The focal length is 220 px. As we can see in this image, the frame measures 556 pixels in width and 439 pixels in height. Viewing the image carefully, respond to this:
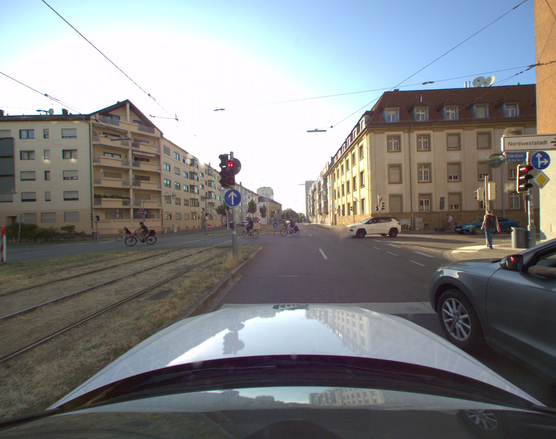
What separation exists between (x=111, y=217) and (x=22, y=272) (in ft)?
97.5

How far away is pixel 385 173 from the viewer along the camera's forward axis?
80.1ft

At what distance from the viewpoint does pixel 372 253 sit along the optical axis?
959 cm

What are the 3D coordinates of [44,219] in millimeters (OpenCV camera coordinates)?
(-31151, 23, 31279)

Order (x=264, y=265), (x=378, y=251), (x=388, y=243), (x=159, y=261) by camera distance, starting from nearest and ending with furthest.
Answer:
1. (x=264, y=265)
2. (x=159, y=261)
3. (x=378, y=251)
4. (x=388, y=243)

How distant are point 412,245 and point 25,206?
45.4 metres

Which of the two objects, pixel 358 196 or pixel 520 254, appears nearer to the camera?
pixel 520 254

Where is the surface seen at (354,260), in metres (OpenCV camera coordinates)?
(2.87, 1.51, 8.07)

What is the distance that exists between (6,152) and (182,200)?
121ft

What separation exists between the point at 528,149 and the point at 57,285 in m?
13.9

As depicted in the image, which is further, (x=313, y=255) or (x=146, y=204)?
(x=146, y=204)

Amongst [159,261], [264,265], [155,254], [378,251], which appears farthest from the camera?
[155,254]

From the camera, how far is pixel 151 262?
8.68m

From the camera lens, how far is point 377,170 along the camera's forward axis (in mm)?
24464

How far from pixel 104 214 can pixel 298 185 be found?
100 ft

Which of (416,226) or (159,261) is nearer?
(159,261)

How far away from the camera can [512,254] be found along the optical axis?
1976 mm

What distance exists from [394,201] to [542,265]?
25.2 metres

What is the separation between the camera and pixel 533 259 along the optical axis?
2083 mm

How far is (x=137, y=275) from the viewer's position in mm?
6532

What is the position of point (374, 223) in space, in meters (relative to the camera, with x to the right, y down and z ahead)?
(7.78, 0.29, 17.33)

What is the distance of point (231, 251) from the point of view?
10.4 meters

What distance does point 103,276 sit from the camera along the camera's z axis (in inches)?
255
